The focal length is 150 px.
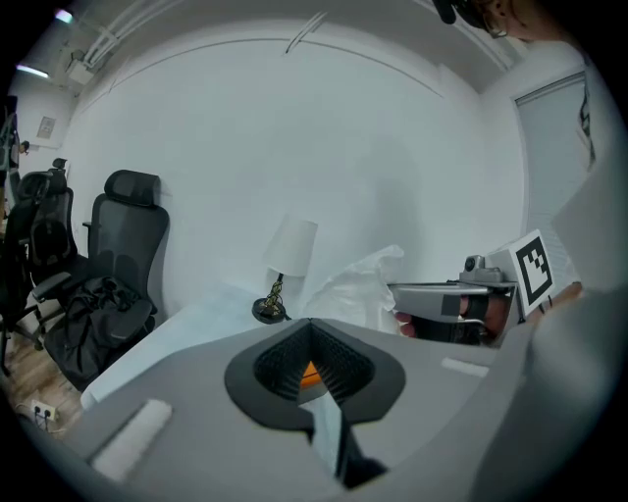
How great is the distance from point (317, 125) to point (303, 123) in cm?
5.8

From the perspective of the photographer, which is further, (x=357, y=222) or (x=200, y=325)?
(x=357, y=222)

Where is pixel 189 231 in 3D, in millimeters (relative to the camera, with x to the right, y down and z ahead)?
(-569, -85, 570)

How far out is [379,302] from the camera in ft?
0.432

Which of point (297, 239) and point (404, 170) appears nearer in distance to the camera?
point (297, 239)

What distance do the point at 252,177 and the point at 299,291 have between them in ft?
1.696

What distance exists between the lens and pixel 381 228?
22.52 inches

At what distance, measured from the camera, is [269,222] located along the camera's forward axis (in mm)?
574

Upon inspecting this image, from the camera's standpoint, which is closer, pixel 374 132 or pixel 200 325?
pixel 200 325

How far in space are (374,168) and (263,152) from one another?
455 millimetres

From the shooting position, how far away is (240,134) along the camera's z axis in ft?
1.671

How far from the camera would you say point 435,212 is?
1.698 ft

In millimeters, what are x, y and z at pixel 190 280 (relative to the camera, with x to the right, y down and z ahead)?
(-604, 154, 607)

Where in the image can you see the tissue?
[358, 289]

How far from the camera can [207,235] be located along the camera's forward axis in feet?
1.892

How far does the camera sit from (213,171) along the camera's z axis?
1.746ft

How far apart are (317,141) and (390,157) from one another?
0.303 m

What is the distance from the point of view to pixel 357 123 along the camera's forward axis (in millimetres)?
491
